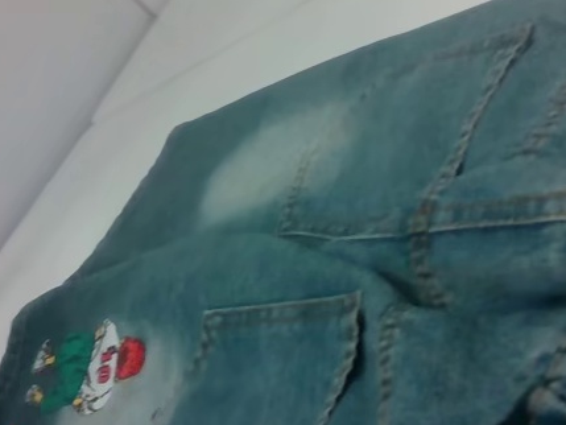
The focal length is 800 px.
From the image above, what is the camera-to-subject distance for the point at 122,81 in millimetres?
1027

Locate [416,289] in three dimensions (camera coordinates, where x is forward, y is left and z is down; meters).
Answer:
(0.286, -0.048, 0.028)

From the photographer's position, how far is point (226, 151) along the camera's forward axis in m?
0.582

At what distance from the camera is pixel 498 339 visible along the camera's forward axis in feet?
0.803

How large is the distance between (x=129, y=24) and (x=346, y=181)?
771 millimetres

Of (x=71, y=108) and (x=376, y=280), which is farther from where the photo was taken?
(x=71, y=108)

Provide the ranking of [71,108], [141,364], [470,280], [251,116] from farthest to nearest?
[71,108], [251,116], [141,364], [470,280]

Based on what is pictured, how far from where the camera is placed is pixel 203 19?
0.901m

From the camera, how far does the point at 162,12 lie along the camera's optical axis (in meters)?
1.103

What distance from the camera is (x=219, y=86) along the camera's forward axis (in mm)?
701

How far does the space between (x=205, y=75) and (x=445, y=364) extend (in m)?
0.550

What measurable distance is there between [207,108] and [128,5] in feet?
1.515

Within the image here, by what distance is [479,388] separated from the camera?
23.6 cm

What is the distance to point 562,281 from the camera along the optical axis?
0.777 ft

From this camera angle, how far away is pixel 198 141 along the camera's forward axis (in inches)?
24.97

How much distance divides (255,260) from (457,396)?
0.546 feet

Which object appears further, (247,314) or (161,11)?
(161,11)

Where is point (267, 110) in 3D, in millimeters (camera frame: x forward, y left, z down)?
(567, 11, -72)

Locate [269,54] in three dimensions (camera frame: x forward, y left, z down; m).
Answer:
(0.655, 0.011, -0.128)

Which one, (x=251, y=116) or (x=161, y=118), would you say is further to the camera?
(x=161, y=118)

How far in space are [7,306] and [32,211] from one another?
0.674 ft

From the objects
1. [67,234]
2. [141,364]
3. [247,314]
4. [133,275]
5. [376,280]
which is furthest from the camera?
[67,234]

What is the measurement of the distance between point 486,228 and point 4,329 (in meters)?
0.568
